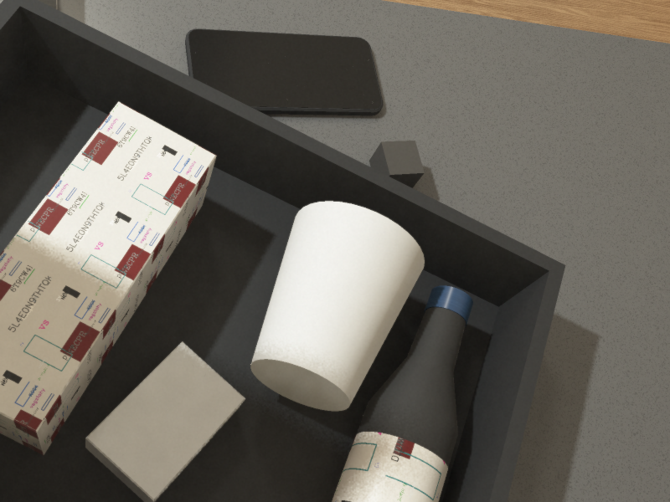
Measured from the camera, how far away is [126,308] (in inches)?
17.82

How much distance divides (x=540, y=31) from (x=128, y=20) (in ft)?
1.222

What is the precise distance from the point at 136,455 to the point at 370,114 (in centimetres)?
32.1

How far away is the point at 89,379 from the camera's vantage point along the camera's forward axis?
0.458 m

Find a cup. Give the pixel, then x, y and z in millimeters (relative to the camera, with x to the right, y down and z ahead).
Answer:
(334, 303), at (0, 30, 445)

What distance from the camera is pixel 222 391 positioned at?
1.500ft

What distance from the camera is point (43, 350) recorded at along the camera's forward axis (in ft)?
1.310

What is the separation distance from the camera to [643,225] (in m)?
0.652

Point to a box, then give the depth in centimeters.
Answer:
(164, 423), 44.0 centimeters

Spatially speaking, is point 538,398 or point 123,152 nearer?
point 123,152

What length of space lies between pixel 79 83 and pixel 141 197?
0.129 meters

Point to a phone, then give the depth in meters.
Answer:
(287, 71), 0.600 meters

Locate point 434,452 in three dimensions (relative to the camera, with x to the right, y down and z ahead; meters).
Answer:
(0.059, 0.119, 0.452)

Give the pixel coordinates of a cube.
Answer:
(399, 161)

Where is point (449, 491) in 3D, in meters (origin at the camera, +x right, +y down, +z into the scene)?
(0.074, 0.157, 0.498)

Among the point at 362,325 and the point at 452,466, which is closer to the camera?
the point at 362,325

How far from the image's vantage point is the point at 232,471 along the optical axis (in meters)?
0.471

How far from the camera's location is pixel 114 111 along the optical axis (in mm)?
467

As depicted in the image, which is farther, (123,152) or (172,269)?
(172,269)

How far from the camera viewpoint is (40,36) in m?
0.496
